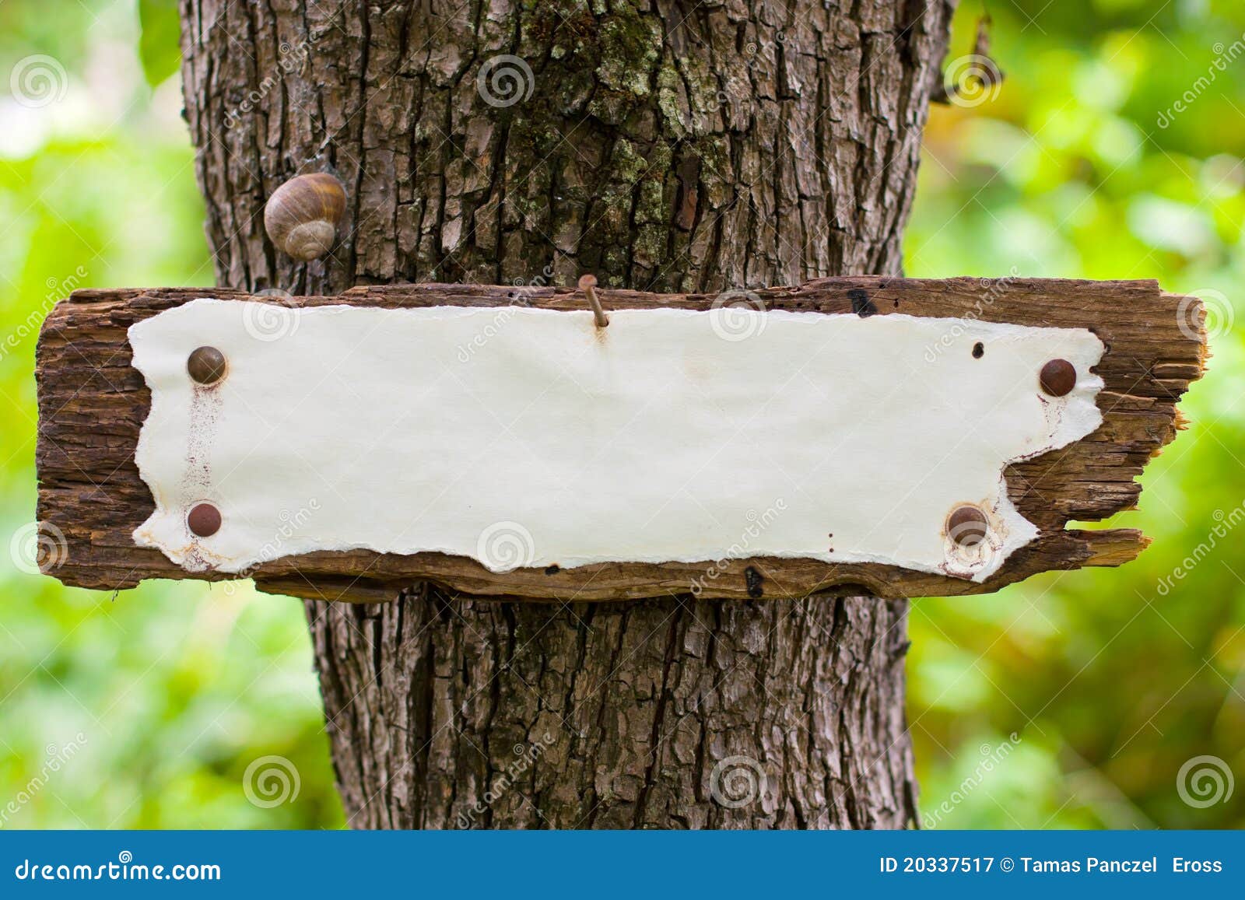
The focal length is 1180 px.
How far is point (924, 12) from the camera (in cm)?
54.1
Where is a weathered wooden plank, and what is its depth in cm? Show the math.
Pixel: (1039, 487)
Edges: (45, 460), (1169, 426)
Apparent size = √((1169 - 45)² + (460 - 426)²) = 1125 px
True size ≈ 42.9 cm
Distance from the camera = focal length · true size / apparent size = 1180 · 42.9 / 1125 = 45.0 cm
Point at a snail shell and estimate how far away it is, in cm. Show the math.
Pixel: (305, 215)
Edges: (284, 250), (329, 174)
Apparent size = √((329 - 284)² + (250 - 174)²) = 88 px
True size ≈ 3.6 cm
Distance from the camera = focal length · true size / apparent size = 1180 · 3.6 / 88 = 48.3 cm
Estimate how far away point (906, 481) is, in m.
0.446
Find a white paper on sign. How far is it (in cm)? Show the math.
Pixel: (593, 433)
Edges: (145, 433), (1101, 418)
Apparent size = √((1101 - 145)² + (433 - 418)²) = 956 px
True size ≈ 35.9 cm
Distance from the camera = focal length · true size / apparent size = 1180 · 35.9 / 956 = 44.3 cm
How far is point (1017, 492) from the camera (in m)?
0.452
